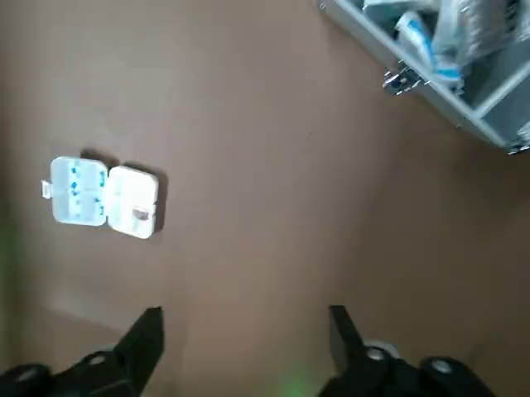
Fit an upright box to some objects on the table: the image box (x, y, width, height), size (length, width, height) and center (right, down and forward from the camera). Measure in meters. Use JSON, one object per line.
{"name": "white plastic pill box", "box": [41, 156, 117, 83], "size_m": [0.199, 0.110, 0.035], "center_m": [-0.266, -0.008, 0.500]}

